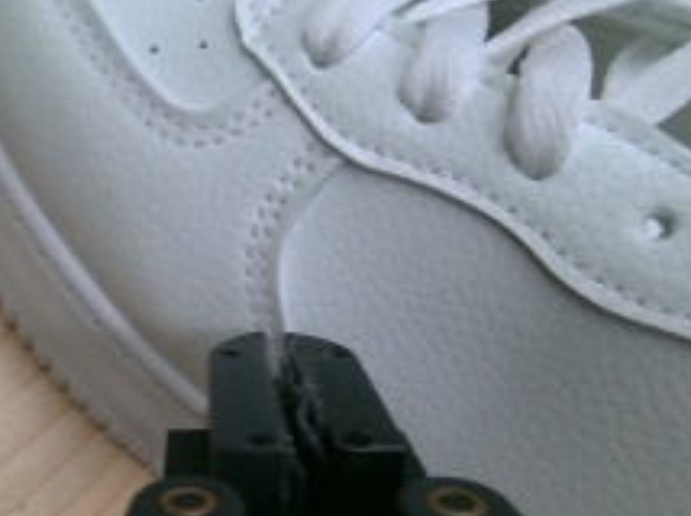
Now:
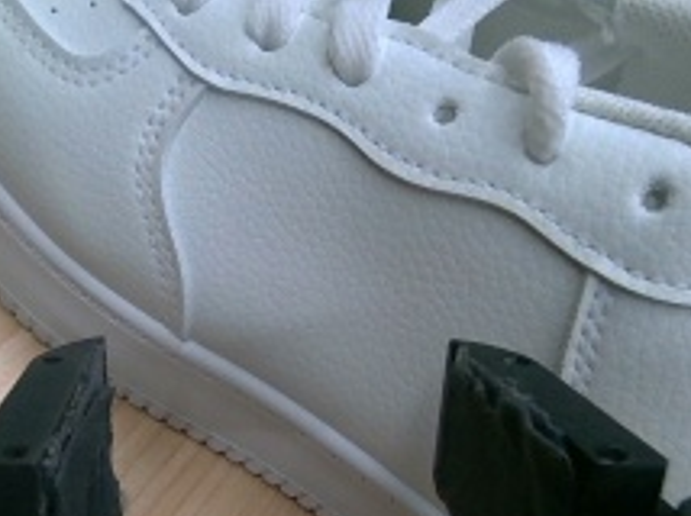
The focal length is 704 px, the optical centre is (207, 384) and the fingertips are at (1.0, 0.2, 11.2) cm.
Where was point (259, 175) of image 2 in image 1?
[400, 274]
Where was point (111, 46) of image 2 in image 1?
[224, 100]
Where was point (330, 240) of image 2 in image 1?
[482, 359]
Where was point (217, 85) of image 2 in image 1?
[357, 160]
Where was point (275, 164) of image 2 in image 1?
[422, 262]
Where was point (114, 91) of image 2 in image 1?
[225, 156]
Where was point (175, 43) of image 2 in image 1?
[307, 103]
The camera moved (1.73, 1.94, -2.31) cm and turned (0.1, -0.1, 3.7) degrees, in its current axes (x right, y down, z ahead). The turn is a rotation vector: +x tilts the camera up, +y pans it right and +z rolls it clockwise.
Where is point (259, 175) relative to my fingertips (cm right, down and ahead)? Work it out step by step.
Match in image 1: (400, 274)
Lens distortion: small
With the camera's turn undone = (400, 274) rotated by (-0.1, 0.1, -3.7) degrees = (394, 263)
Parallax in x = 394 − 259 = 135 px
Pixels from centre = 394 − 207 = 187 px
Depth = (focal length × move right − pixels from centre × move ahead) / parallax = (704 × 1.73 − 187 × (-2.31)) / 135 = (1217.92 − (-431.97)) / 135 = 1649.89 / 135 = 12.2 cm
Right of the camera = (x − centre x) × depth / focal length = (259 − 207) × 12.2 / 704 = 0.9 cm
Down from the camera = (y − centre y) × depth / focal length = (175 − 384) × 12.2 / 704 = -3.6 cm
From the fingertips = (right, down, depth) − fingertips = (0.9, -3.6, 12.2) − (1.0, 0.2, 11.2) = (-0.1, -3.8, 1.0) cm
Between the fingers? no
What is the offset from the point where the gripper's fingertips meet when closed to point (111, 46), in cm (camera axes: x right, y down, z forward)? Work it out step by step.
Match in image 1: (224, 100)
Lens distortion: small
With the camera's turn undone = (224, 100) rotated by (-0.1, 0.1, -3.7) degrees = (207, 101)
Parallax in x = 207 − 111 = 96 px
Pixels from centre = 207 − 207 = 0 px
Depth = (focal length × move right − pixels from centre × move ahead) / parallax = (704 × 1.73 − 0 × (-2.31)) / 96 = (1217.92 − 0) / 96 = 1217.92 / 96 = 12.7 cm
Right of the camera = (x − centre x) × depth / focal length = (111 − 207) × 12.7 / 704 = -1.7 cm
Down from the camera = (y − centre y) × depth / focal length = (46 − 384) × 12.7 / 704 = -6.1 cm
From the fingertips = (right, down, depth) − fingertips = (-1.7, -6.1, 12.7) − (1.0, 0.2, 11.2) = (-2.7, -6.3, 1.5) cm
Between the fingers? no
